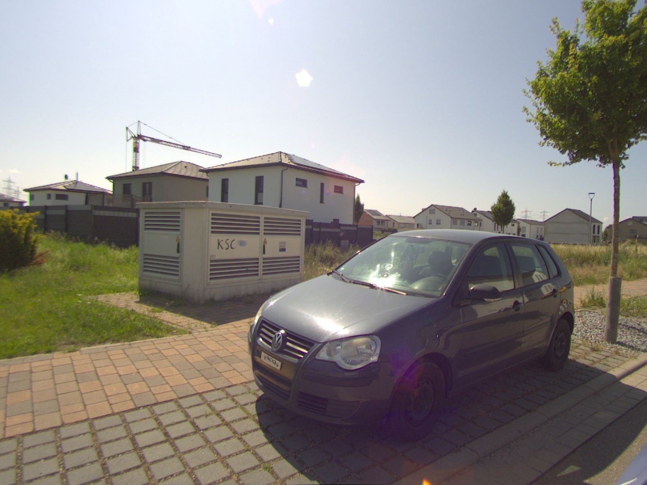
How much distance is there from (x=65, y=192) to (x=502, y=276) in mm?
70176

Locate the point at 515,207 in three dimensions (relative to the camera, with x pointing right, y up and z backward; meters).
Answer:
(18.67, 3.28, -38.03)

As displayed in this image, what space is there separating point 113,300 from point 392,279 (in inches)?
189

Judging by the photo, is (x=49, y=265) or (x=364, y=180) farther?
(x=364, y=180)

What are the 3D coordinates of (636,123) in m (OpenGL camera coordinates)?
(5.27, 1.92, -6.50)

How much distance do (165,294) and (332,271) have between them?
4.61m

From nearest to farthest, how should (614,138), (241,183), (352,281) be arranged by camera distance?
(352,281), (614,138), (241,183)

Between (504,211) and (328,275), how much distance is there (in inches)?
1506

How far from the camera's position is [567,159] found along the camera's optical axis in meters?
6.87

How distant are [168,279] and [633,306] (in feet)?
30.4

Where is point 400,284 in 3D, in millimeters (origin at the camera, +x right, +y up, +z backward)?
(931, -491, -4788)

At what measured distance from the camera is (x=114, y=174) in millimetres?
45161

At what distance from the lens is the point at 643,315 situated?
7458 mm

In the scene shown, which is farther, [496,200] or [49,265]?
[496,200]

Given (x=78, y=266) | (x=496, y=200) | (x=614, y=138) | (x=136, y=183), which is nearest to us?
(x=614, y=138)

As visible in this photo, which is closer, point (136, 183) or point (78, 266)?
point (78, 266)

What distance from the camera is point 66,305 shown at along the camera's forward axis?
6045 mm

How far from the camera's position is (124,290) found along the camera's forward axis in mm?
7881

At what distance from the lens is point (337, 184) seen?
37058 millimetres

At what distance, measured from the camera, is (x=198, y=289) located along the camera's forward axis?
7.12 meters

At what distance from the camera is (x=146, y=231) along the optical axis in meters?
8.05

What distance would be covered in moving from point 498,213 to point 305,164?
66.3 feet

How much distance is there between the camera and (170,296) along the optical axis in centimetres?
737
